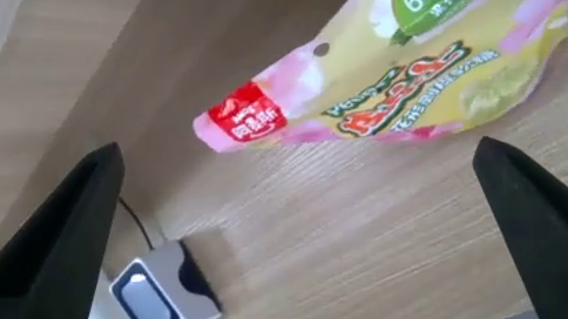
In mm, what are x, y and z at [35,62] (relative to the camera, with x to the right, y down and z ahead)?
(-299, -117, 528)

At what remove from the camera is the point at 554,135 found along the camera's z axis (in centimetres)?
33.5

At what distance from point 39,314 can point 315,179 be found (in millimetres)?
379

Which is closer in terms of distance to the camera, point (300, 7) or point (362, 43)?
point (362, 43)

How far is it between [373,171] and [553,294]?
0.32m

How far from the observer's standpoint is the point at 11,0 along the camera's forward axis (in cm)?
24.3

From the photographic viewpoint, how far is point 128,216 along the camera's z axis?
0.62 meters

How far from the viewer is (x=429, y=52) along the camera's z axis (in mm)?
213

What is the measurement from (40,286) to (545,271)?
0.322 feet

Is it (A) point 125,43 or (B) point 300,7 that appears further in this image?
(A) point 125,43

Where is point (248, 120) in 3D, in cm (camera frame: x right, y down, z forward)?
(-1.9, -2.0, 23.2)

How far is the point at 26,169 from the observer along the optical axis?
2.372 ft

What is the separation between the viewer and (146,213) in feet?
1.97

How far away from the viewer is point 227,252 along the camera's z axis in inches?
20.52

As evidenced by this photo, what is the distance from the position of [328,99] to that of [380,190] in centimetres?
20.4

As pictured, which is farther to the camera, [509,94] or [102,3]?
[102,3]

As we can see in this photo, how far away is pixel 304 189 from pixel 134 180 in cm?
27.3

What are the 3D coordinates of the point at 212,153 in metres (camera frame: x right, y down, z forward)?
(-0.083, -0.007, 0.519)

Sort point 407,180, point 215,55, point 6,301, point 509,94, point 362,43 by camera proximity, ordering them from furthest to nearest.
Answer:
point 215,55 → point 407,180 → point 509,94 → point 362,43 → point 6,301

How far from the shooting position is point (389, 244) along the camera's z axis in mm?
409

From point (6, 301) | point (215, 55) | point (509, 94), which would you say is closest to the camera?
point (6, 301)

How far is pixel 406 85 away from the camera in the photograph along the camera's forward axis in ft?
0.79

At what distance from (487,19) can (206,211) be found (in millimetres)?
397
